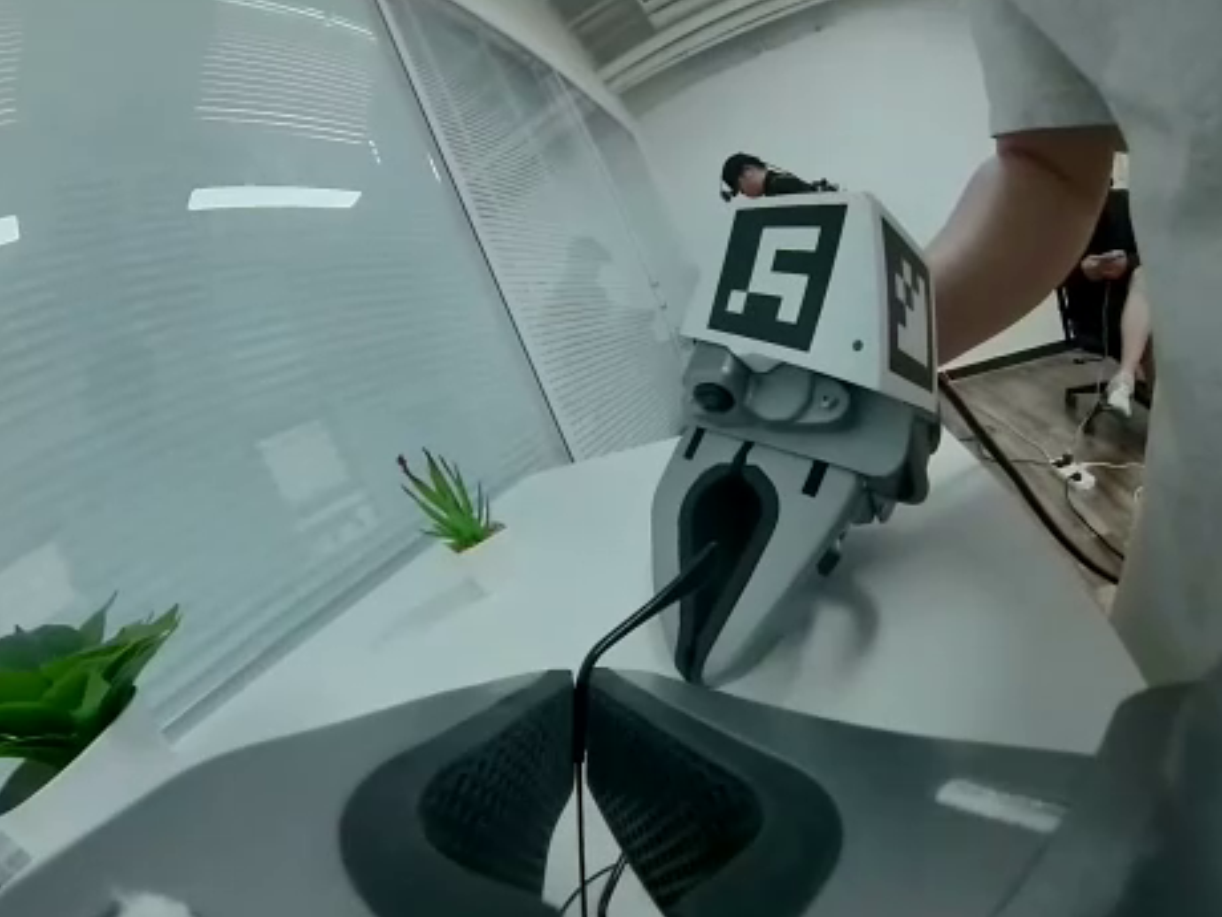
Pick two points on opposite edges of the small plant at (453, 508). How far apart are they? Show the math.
True size ≈ 8.2 cm
Opposite edges: (426, 456), (473, 545)
Size in the image = √((473 - 426)² + (545 - 456)²) = 101 px
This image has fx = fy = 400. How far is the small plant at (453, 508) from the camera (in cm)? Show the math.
Distance from the camera = focal length × true size / size in the image = 400 × 8.2 / 101 = 32.5 cm
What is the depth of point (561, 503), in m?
0.502
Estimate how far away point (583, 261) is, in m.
1.158
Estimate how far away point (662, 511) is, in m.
0.189
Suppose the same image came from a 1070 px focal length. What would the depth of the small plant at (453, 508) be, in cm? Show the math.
Distance from the camera = focal length × true size / size in the image = 1070 × 8.2 / 101 = 86.9 cm
